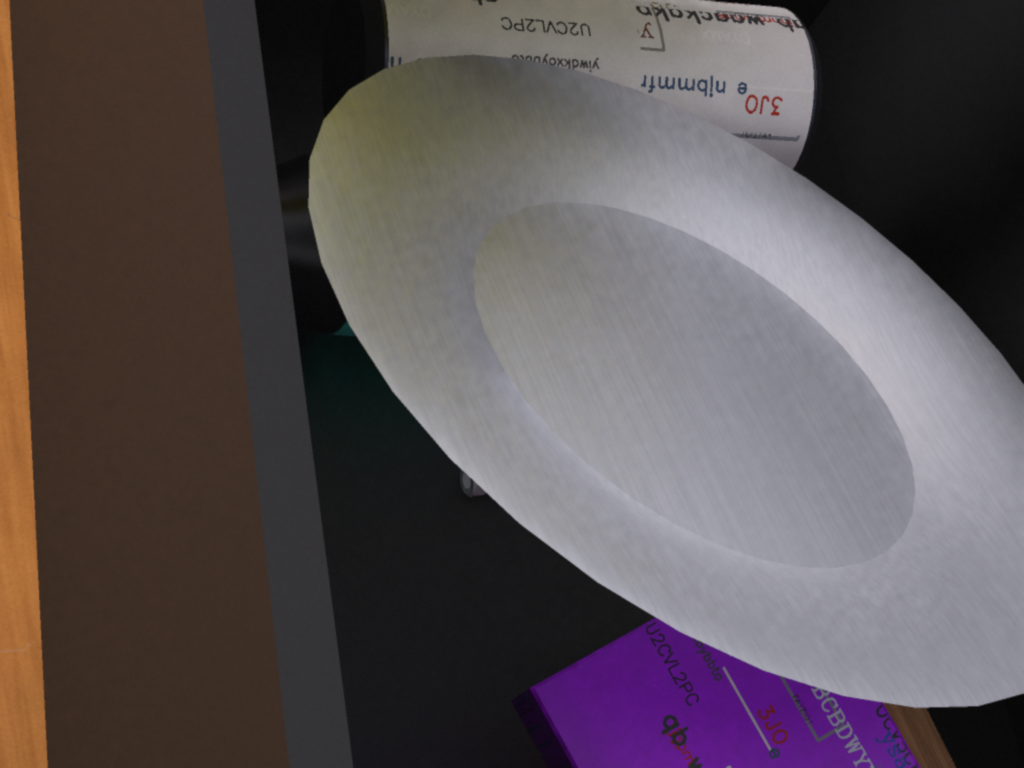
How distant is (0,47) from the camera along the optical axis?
1.873ft

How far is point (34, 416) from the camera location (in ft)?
1.664

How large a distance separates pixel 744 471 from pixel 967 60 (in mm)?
249

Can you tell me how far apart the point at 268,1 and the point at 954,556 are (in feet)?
0.979

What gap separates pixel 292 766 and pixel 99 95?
21.1 centimetres

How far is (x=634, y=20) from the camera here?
0.531 meters

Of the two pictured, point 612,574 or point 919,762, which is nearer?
point 612,574

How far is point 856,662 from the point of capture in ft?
1.265

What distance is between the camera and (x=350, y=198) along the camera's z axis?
16.53 inches

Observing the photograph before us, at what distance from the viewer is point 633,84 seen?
52.6 cm

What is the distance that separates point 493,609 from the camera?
0.535m

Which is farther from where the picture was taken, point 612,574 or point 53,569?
point 53,569

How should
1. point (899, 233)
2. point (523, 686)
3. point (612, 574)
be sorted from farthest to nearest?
point (899, 233), point (523, 686), point (612, 574)

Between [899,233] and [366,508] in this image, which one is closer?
[366,508]

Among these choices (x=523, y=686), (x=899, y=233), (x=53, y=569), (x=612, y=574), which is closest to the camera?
(x=612, y=574)

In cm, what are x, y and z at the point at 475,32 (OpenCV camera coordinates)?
(-1.0, -9.3, 51.1)

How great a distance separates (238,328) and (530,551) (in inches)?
8.65

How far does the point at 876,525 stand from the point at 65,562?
0.191 meters

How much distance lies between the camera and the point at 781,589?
1.305 feet

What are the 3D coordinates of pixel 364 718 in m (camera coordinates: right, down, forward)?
(-0.038, 0.087, 0.503)

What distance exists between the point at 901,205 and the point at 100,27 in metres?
0.300

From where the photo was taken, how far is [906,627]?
407 millimetres

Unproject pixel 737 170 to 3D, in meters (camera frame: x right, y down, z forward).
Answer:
(0.061, -0.058, 0.525)
